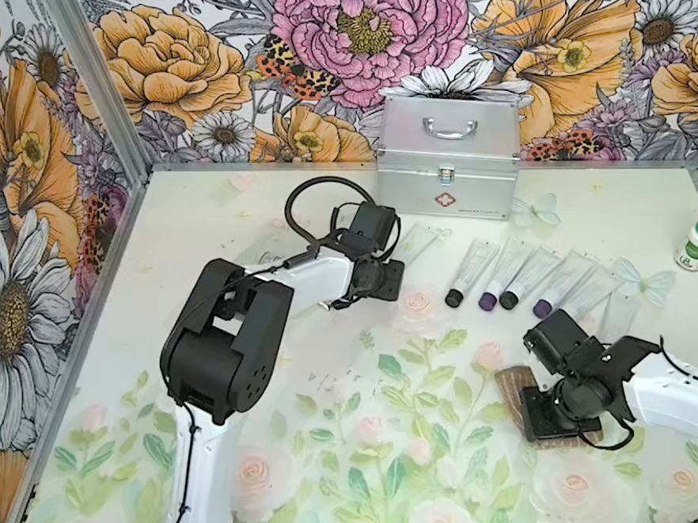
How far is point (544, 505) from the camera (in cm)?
82.4
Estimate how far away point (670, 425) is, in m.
0.587
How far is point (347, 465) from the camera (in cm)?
85.7
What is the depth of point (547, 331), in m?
0.716
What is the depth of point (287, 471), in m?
0.849
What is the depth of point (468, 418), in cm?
90.3
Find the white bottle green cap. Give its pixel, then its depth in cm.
(694, 253), 103.4 cm
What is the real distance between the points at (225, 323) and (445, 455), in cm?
41.9
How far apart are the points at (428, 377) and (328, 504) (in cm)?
23.4
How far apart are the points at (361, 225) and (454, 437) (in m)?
0.342
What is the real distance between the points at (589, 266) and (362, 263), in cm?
48.2
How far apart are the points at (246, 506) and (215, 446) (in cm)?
29.5
